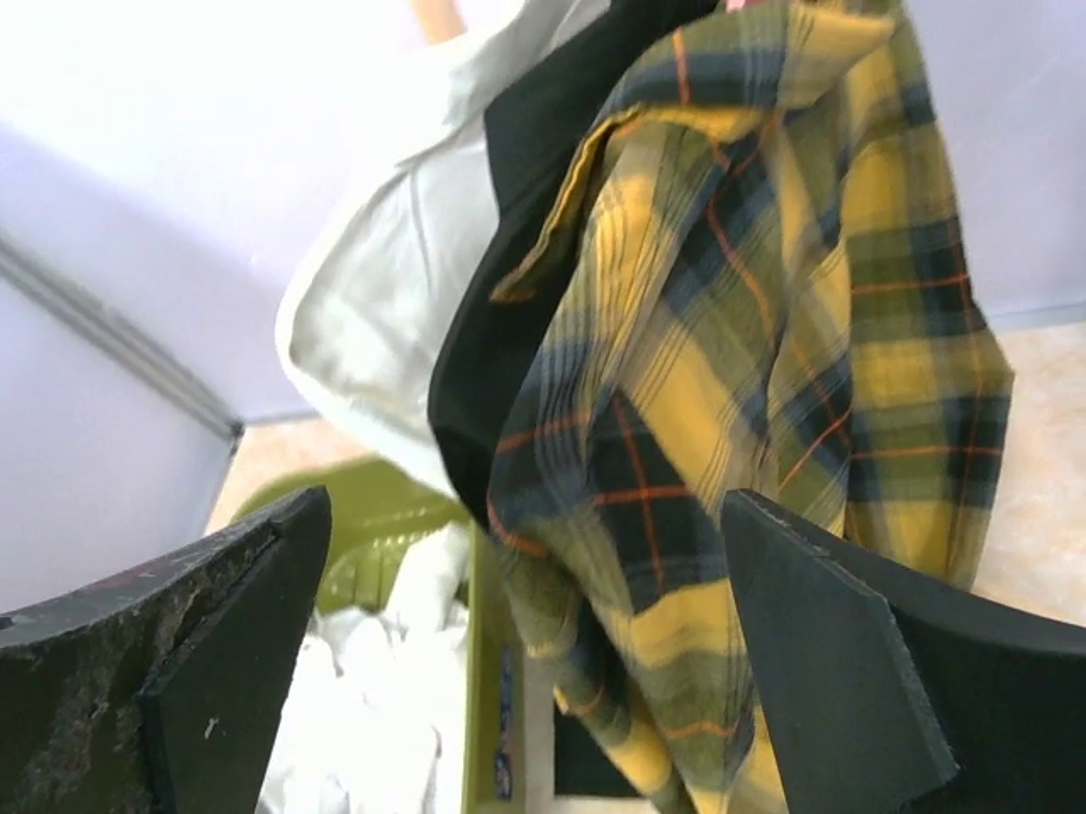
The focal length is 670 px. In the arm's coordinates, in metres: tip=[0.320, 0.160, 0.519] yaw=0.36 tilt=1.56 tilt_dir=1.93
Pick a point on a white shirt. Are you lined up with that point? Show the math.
White shirt: at (367, 309)
Going straight down, the gripper lands at: (641, 668)
Error right in the image ≈ -0.113 m
Error up in the image ≈ 0.177 m
Image right, in the arm's axes = (cos(yaw), sin(yaw)) = (cos(0.36), sin(0.36)) = (0.936, 0.352)
Image up, in the arm's axes = (-sin(yaw), cos(yaw)) = (-0.352, 0.936)
Move = error right × image right + error up × image up = -0.113 × (0.936, 0.352) + 0.177 × (-0.352, 0.936) = (-0.168, 0.126) m
New position = tip + move = (0.320, 0.160) + (-0.168, 0.126) = (0.152, 0.286) m
Distance to move = √((-0.168)² + 0.126²) = 0.210 m
Lined up (within 0.02 m)? 0.210 ≥ 0.02, so no
